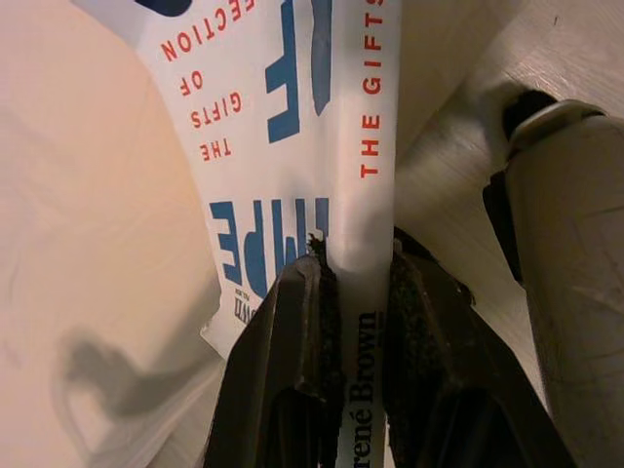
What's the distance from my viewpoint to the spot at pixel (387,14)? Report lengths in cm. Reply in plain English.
That's 7.0 cm.

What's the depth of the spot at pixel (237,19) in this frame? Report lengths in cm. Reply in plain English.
11.8 cm, roughly.

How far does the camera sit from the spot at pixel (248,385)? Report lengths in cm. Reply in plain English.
Around 6.2 cm.

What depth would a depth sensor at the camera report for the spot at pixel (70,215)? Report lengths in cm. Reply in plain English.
Roughly 22.2 cm from the viewpoint.

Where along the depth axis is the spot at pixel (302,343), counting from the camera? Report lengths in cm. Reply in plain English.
Around 6.4 cm.

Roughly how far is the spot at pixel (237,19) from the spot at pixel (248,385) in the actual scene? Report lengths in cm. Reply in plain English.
My estimate is 10.5 cm.

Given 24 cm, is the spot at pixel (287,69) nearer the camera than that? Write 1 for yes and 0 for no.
1

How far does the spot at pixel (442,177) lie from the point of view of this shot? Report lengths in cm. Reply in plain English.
Its depth is about 64.0 cm.

